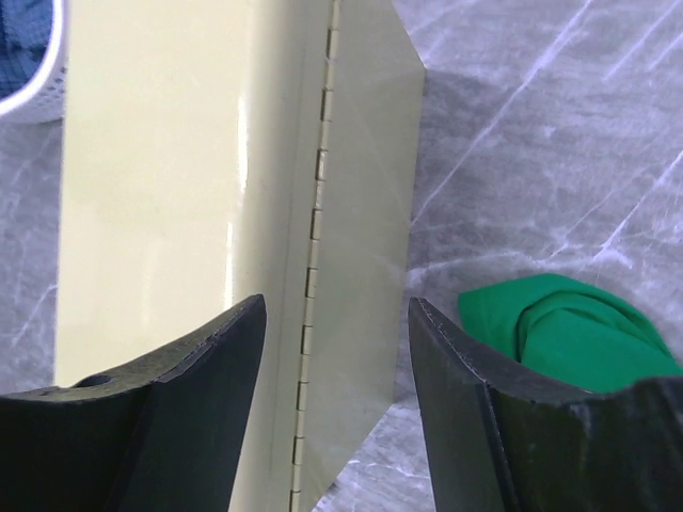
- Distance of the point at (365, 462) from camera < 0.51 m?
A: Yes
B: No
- A: Yes
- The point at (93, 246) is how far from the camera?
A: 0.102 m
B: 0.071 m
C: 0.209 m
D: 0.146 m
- C: 0.209 m
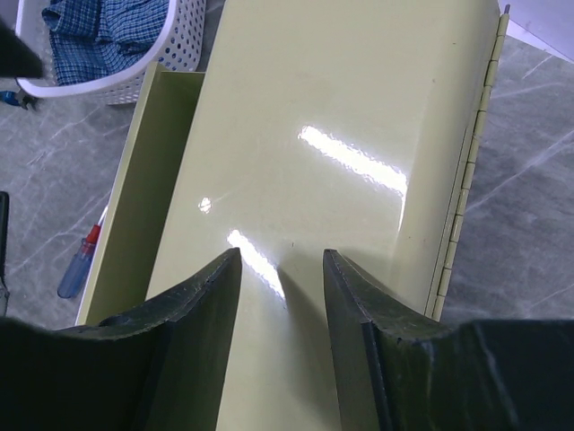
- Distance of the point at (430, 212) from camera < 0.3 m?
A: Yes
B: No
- A: Yes
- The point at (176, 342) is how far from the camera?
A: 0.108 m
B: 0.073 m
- B: 0.073 m
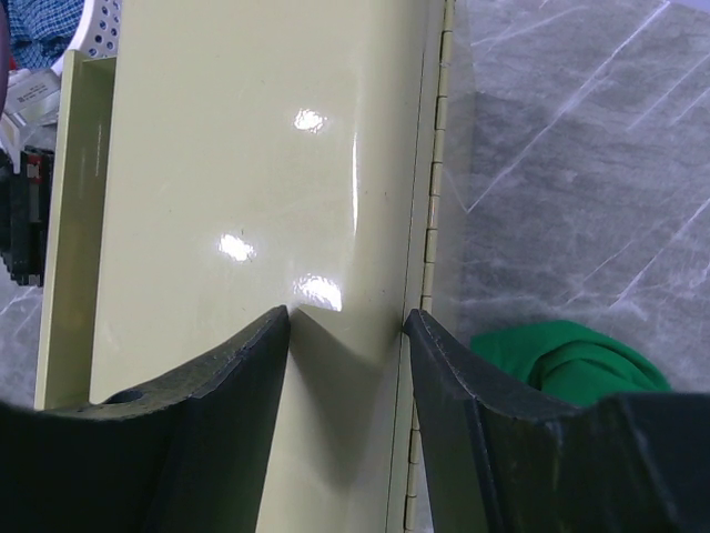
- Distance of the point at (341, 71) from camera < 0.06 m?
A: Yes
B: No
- B: No
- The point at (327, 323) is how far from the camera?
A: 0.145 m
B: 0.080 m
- A: 0.145 m
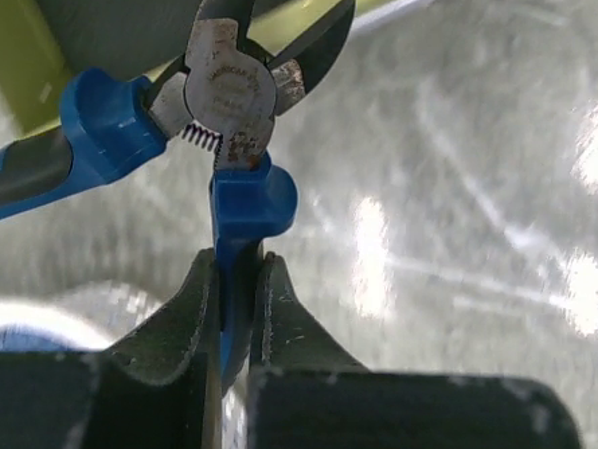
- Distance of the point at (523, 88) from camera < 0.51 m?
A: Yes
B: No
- A: Yes
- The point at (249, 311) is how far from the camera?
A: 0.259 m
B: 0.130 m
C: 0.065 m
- B: 0.130 m
